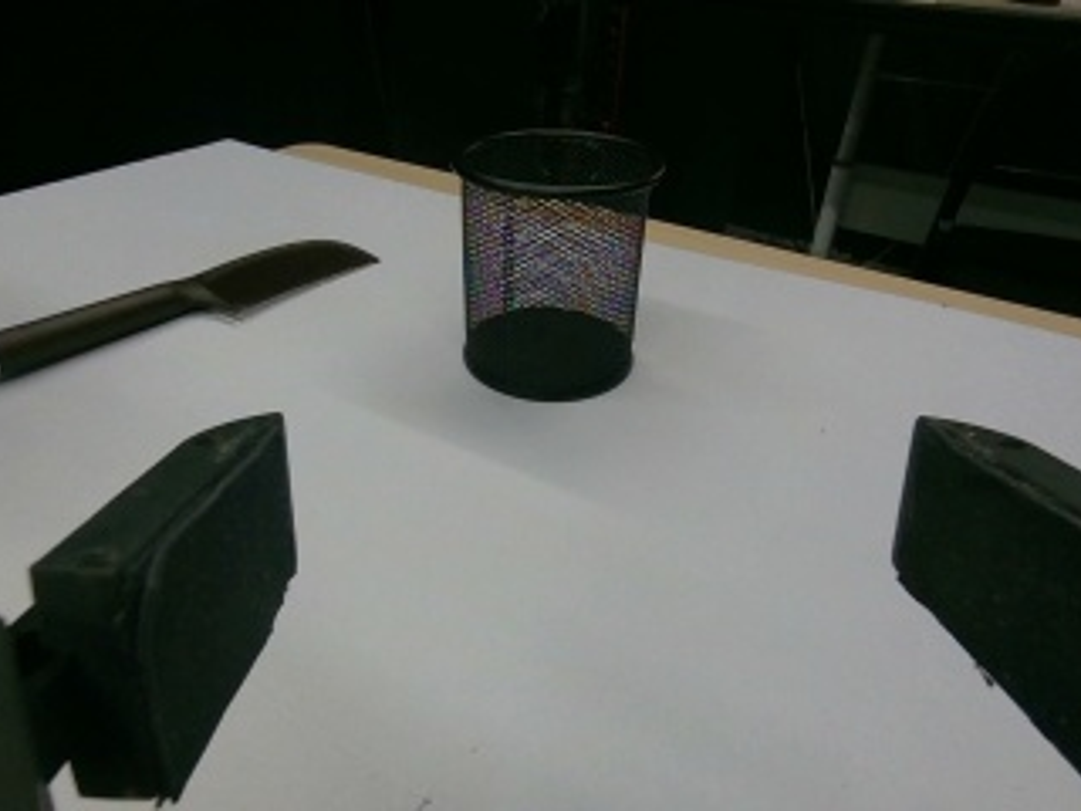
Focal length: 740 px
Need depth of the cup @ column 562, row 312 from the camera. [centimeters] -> About 30.9 centimeters
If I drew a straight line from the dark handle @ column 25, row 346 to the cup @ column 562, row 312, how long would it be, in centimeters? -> About 24.3 centimeters
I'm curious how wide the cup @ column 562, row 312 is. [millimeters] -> About 75 millimeters
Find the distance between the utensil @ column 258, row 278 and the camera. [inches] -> About 16.4 inches
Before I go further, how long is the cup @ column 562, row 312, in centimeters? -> About 12.7 centimeters
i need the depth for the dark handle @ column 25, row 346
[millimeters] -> About 330 millimeters
